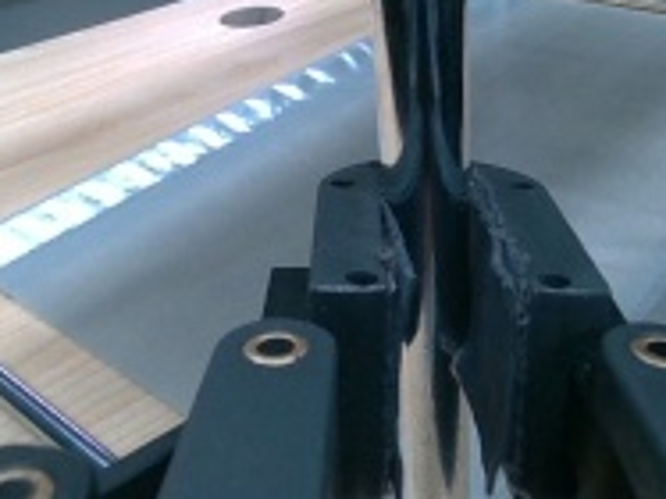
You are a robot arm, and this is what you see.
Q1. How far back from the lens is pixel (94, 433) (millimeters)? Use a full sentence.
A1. From the lens, pixel (94, 433) is about 249 millimeters away.

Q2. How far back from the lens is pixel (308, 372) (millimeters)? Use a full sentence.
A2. From the lens, pixel (308, 372) is about 71 millimeters away.

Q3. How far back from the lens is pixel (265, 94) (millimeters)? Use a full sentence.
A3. From the lens, pixel (265, 94) is about 459 millimeters away.

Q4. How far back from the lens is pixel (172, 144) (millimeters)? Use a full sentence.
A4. From the lens, pixel (172, 144) is about 412 millimeters away.

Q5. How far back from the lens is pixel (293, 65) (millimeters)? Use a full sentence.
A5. From the lens, pixel (293, 65) is about 495 millimeters away.

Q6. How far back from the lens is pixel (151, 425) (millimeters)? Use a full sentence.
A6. From the lens, pixel (151, 425) is about 248 millimeters away.

